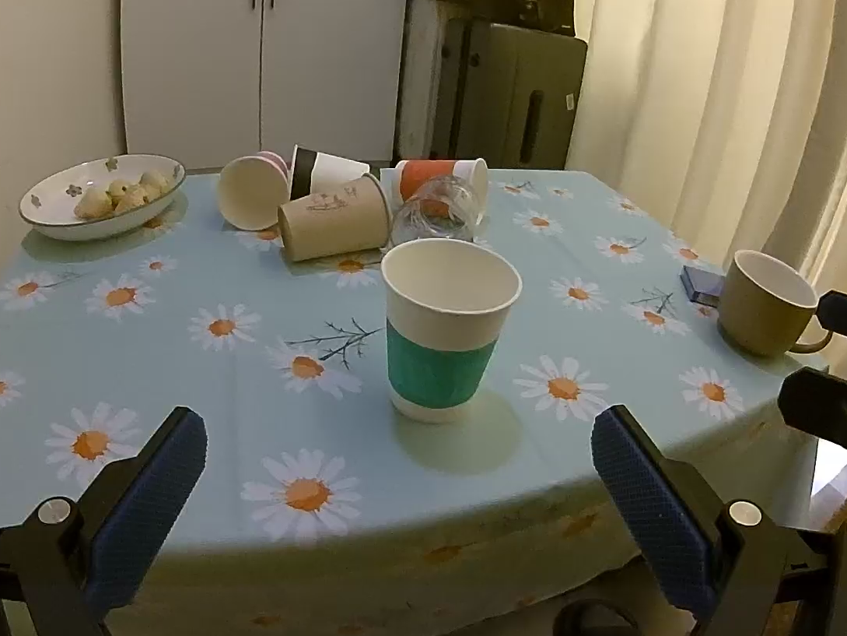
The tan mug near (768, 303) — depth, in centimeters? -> About 31.8 cm.
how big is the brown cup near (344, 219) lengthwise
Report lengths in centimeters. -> Estimated 9.3 cm.
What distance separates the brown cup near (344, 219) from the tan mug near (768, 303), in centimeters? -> Around 37.2 cm.
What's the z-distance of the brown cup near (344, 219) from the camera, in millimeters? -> Close to 400 mm.
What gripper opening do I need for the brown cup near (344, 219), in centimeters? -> 5.3 cm wide.
